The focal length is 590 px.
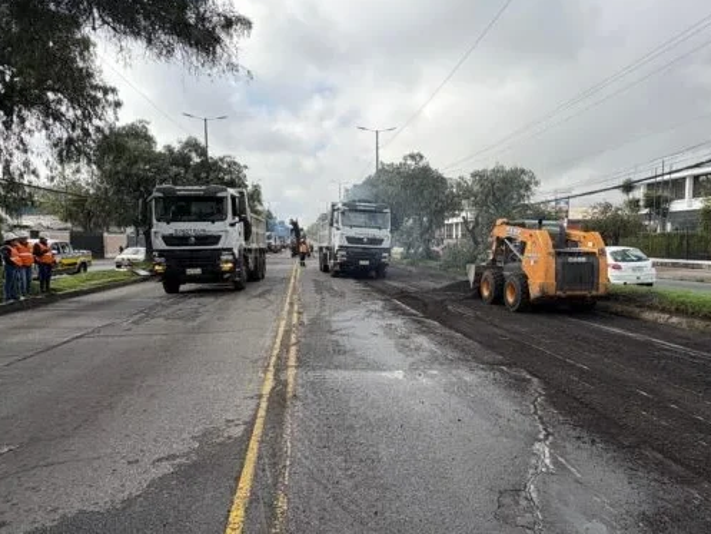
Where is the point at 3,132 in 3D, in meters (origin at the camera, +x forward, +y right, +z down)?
(15.81, -9.09, -3.47)

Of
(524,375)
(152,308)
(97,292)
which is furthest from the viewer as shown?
(97,292)

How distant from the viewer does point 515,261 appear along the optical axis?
14214 millimetres

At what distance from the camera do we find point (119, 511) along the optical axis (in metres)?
3.59

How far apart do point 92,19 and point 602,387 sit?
9.73 metres

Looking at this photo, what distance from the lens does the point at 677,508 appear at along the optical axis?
347 cm

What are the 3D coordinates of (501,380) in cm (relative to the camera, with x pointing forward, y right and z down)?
(667, 169, 131)

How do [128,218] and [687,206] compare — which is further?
[687,206]

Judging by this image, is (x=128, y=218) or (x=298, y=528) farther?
(x=128, y=218)

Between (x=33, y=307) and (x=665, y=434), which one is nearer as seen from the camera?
(x=665, y=434)

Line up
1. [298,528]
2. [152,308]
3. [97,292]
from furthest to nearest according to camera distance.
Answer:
[97,292]
[152,308]
[298,528]

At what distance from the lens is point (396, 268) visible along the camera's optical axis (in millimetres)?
34643

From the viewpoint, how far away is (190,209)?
17.5 meters

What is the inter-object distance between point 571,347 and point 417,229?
36.2 m

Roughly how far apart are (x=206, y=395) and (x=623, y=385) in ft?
14.8

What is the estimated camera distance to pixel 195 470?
416cm

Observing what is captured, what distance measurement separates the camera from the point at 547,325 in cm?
1087

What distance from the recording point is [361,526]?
10.9 ft

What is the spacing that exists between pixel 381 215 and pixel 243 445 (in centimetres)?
2023

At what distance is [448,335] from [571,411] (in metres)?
4.42

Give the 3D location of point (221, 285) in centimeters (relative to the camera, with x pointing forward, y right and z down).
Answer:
(2118, -475, 68)

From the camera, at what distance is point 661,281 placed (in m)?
25.6

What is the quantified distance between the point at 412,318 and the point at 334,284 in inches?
380
